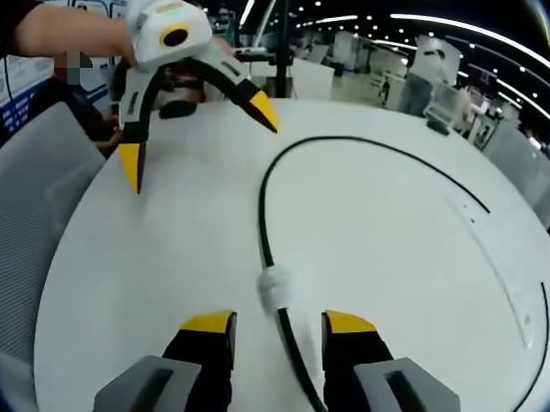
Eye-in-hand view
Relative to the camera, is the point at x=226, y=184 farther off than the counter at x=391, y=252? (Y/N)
Y

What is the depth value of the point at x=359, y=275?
171 mm

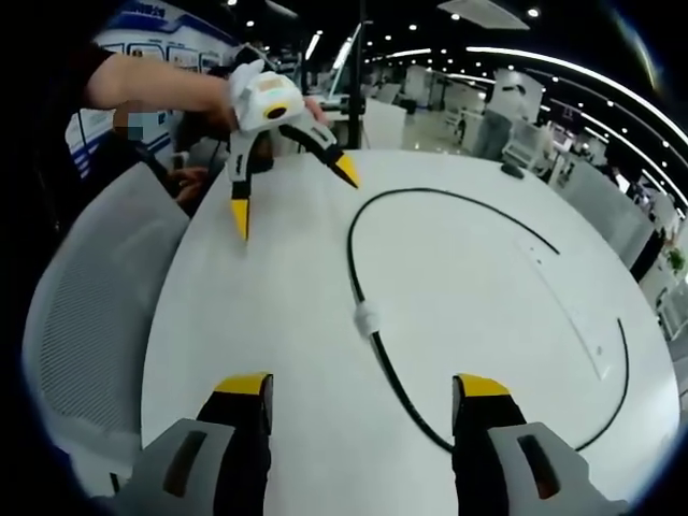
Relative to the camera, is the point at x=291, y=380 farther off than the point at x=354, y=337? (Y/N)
N

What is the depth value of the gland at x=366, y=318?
230 mm

